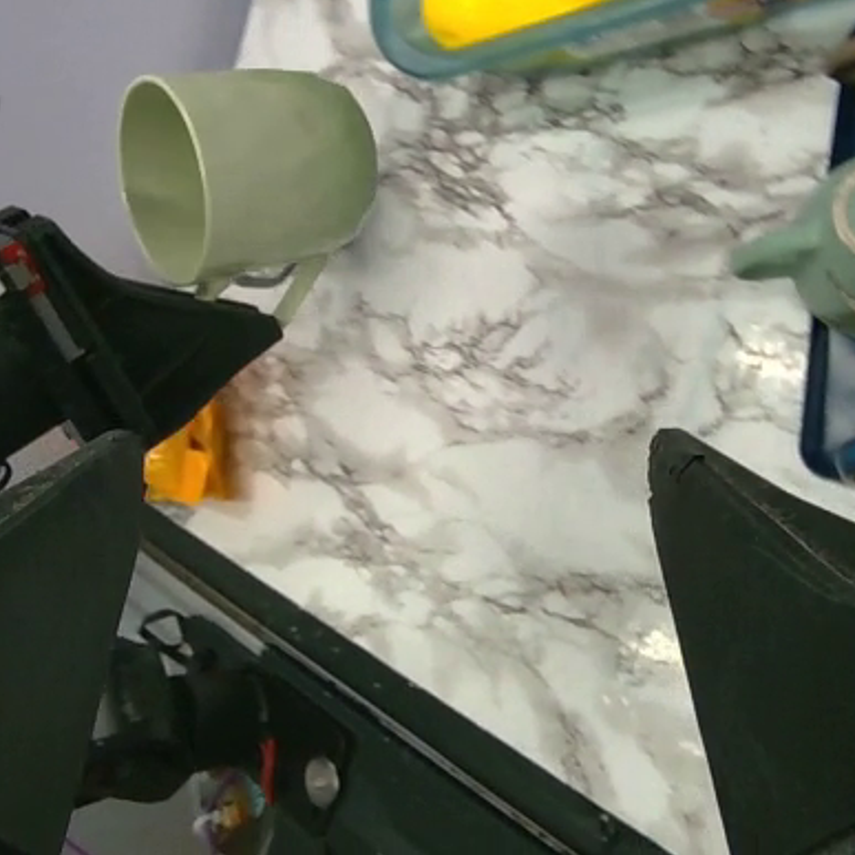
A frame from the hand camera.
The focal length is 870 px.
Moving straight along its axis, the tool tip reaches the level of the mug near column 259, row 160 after eight inches.
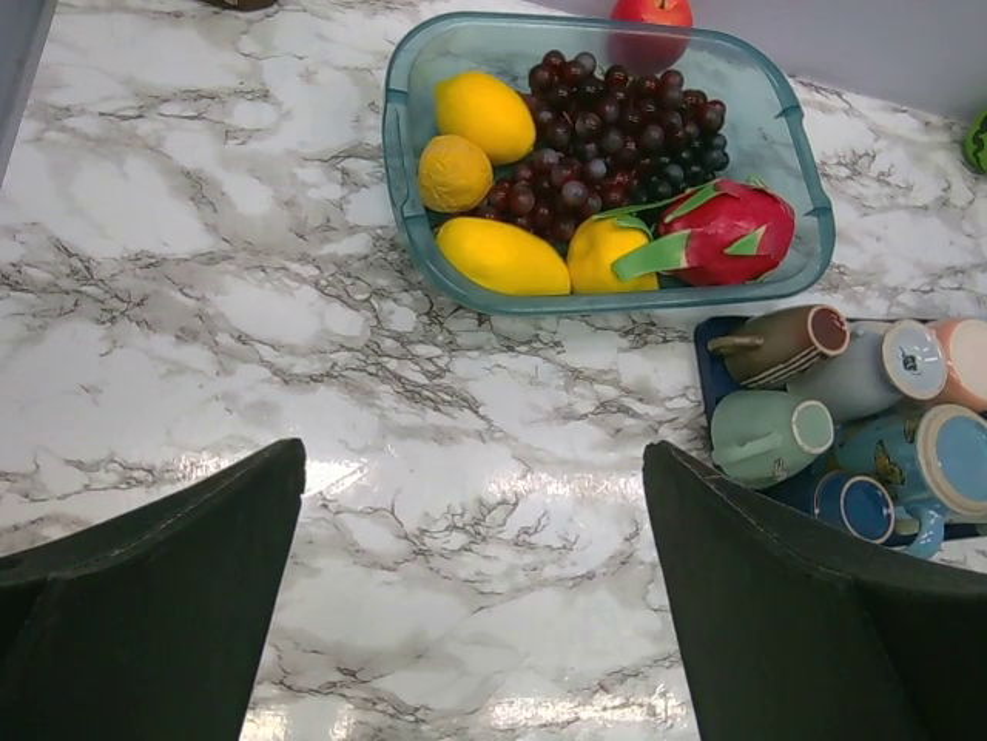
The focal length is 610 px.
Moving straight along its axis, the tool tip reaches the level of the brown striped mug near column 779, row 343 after ten inches.
